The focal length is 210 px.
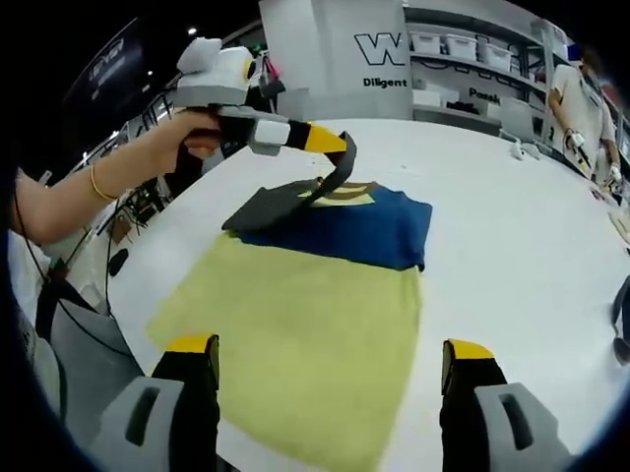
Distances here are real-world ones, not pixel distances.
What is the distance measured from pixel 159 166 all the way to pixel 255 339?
8.55 inches

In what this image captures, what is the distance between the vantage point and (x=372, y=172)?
43.8cm

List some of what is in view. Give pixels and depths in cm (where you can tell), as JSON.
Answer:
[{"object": "brown collar", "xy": [345, 190]}, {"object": "garment", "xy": [304, 306], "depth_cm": 23.2}, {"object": "tabletop", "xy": [493, 226], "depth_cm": 26.7}]

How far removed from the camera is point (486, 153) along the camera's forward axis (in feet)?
1.589

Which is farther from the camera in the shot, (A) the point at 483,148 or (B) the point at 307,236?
(A) the point at 483,148

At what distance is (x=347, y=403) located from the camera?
0.487ft

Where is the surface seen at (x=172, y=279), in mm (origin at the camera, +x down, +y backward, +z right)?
(60, -298, -279)

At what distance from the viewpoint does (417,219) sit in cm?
28.5

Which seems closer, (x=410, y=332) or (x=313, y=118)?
(x=410, y=332)

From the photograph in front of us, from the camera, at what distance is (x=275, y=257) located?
0.293 meters

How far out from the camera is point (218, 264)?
0.304m

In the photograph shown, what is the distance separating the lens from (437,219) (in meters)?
0.299

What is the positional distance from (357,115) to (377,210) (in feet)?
3.022

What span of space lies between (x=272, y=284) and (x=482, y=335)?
263 millimetres

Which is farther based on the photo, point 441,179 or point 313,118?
point 313,118

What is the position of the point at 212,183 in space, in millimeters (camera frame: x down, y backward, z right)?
(-207, -583, -374)

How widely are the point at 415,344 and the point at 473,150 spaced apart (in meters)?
0.656

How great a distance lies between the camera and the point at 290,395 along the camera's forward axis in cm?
16.0
